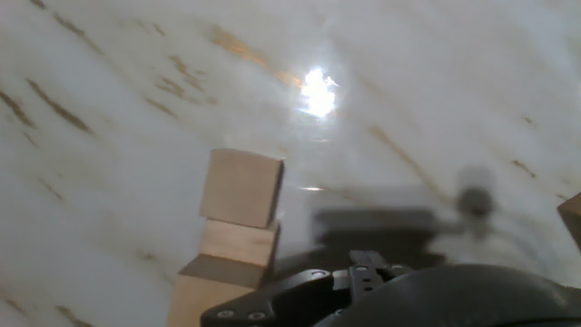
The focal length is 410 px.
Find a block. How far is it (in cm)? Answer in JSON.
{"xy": [245, 173], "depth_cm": 28.6}
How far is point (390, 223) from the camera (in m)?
0.332
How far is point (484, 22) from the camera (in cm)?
32.1
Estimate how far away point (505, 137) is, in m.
0.324
